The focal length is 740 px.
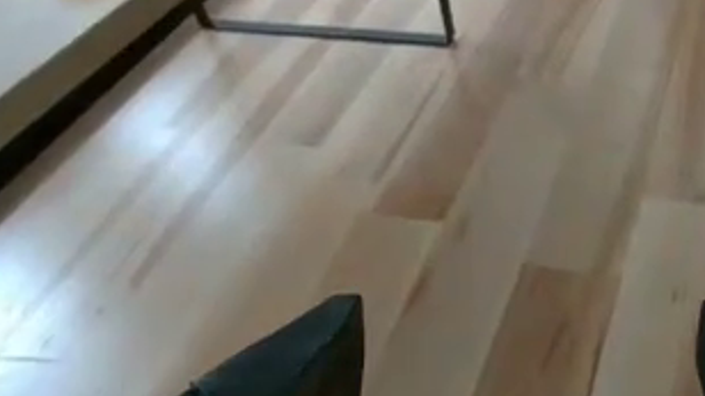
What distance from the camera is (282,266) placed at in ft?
1.182

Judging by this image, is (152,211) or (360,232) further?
(152,211)

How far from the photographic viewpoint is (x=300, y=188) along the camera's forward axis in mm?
402

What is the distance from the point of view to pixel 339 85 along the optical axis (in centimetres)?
46.8

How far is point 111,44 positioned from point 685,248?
0.235 m

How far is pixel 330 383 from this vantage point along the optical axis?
0.086m

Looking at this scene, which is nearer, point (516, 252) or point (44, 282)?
point (516, 252)

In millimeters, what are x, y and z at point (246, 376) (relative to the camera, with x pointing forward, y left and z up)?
(79, 11, -18)

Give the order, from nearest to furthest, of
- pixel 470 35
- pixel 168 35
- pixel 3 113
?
pixel 3 113 → pixel 470 35 → pixel 168 35

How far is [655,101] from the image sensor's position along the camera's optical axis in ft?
1.233

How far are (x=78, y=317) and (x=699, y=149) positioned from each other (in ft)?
1.008

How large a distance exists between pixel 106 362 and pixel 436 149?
187 mm

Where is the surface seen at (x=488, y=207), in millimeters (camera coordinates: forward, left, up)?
(353, -66, -4)

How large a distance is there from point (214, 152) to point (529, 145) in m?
0.184

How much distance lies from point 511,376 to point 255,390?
0.221m

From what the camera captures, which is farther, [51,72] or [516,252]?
[516,252]

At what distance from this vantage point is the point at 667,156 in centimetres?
34.4

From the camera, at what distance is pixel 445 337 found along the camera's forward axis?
30.3 cm

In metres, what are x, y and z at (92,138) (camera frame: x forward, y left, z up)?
(0.496, 0.159, 0.037)

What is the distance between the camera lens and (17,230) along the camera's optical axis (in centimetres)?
44.0

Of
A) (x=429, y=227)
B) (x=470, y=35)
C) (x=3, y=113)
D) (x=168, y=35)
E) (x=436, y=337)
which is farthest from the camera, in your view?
(x=168, y=35)

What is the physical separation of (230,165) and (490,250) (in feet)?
0.559

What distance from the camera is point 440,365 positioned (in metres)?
0.294
